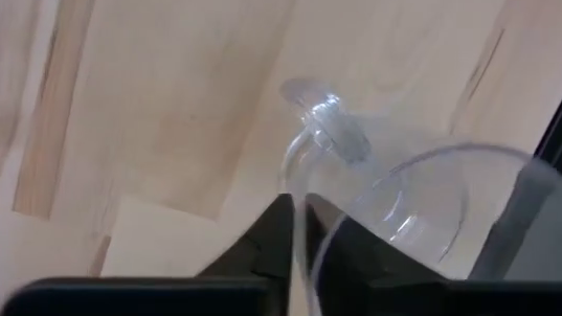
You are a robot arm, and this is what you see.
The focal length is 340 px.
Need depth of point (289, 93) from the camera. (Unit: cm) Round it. 15
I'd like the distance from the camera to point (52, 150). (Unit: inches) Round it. 5
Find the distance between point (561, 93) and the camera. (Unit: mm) 171
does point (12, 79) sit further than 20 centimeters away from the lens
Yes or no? No
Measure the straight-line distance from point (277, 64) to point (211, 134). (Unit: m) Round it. 0.04
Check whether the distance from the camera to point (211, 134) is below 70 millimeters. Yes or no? No
